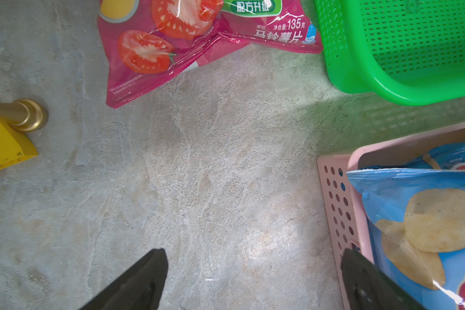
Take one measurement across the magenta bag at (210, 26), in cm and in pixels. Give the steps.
Physical size ~ 16.5 cm
Opposite edges: (101, 39), (306, 16)
Size in pixels = sqrt((306 - 101)**2 + (39 - 16)**2) = 206 px
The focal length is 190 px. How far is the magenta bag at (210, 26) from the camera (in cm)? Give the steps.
Distance = focal length * physical size / size in pixels = 190 * 16.5 / 206 = 15.2 cm
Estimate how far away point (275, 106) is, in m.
0.240
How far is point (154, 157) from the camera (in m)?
0.214
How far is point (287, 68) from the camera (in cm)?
24.3
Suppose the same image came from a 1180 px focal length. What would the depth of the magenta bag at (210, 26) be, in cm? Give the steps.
Distance = focal length * physical size / size in pixels = 1180 * 16.5 / 206 = 94.5 cm
